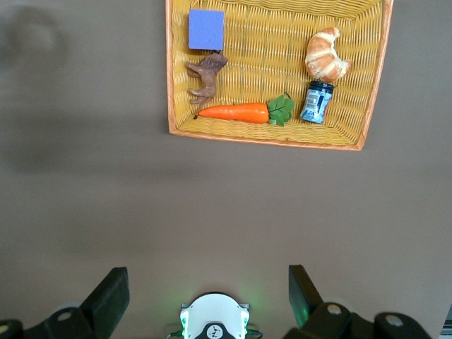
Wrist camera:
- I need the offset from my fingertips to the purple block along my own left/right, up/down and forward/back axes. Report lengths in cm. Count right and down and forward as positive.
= [-2.2, -27.3, 33.5]
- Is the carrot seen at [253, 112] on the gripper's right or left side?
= right
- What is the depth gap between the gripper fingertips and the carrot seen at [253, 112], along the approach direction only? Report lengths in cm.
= 40.3
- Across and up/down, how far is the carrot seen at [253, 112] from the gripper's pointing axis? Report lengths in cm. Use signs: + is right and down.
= [6.6, -13.1]
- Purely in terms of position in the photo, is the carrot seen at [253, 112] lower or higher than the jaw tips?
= higher
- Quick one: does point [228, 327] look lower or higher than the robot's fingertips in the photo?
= lower
